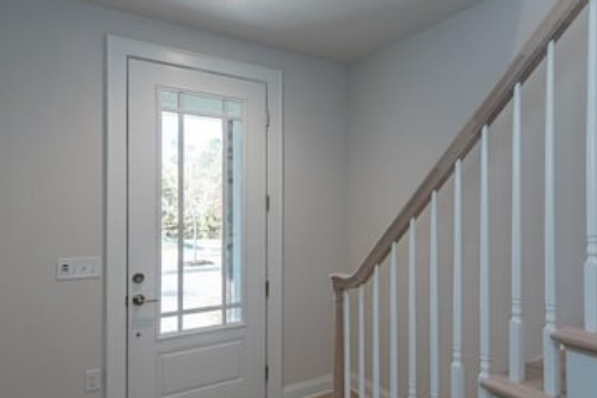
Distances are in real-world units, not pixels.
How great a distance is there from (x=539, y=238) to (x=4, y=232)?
8.45 feet

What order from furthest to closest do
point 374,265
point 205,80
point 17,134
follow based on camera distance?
point 205,80 → point 17,134 → point 374,265

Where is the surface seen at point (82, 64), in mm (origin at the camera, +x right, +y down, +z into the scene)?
(-1111, -705, 2570)

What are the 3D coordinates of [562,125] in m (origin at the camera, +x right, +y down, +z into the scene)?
(1.19, -0.33, 1.80)

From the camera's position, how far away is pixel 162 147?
2.72 meters

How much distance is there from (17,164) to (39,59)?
1.78ft

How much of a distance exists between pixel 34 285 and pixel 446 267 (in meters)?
2.15

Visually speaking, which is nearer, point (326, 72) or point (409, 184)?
point (409, 184)

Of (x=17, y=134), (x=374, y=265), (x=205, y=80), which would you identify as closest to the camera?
(x=374, y=265)

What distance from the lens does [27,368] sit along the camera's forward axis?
239 centimetres

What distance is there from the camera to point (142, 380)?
2.61 metres

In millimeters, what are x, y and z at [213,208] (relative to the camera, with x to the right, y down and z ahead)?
(-504, 71, 2861)

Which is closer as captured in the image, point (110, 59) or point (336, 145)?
point (110, 59)

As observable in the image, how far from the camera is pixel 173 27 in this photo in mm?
2796

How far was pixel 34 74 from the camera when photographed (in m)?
2.46

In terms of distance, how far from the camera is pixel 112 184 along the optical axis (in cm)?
257

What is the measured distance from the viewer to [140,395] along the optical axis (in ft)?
8.52

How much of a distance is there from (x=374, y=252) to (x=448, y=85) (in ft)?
4.35

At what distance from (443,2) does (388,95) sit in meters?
0.74

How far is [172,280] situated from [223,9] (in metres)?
1.58

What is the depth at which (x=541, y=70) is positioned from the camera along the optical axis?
6.06ft

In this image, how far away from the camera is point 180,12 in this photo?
2.63 m

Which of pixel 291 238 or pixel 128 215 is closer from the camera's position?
pixel 128 215
